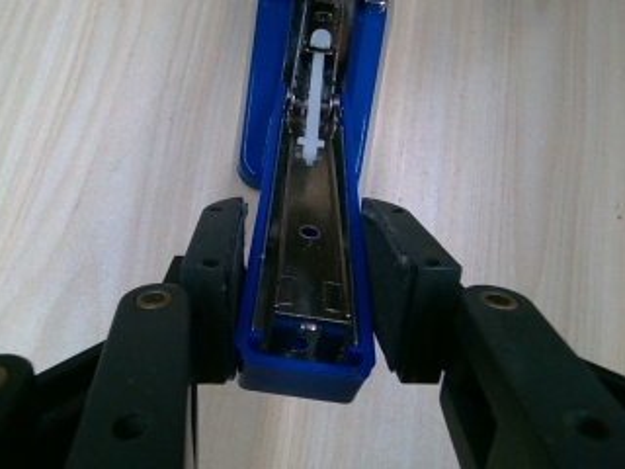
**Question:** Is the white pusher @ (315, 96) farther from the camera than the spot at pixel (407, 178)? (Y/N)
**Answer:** N

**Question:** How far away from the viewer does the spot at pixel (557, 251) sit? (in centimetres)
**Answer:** It's about 18 centimetres away.

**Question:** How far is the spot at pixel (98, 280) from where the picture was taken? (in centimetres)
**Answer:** I'd estimate 16 centimetres.

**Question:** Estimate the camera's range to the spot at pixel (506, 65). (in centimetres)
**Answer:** I'd say 20 centimetres.

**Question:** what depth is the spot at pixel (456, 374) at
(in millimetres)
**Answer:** Approximately 77 millimetres.

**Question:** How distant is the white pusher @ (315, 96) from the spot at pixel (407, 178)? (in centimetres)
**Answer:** Roughly 6 centimetres.

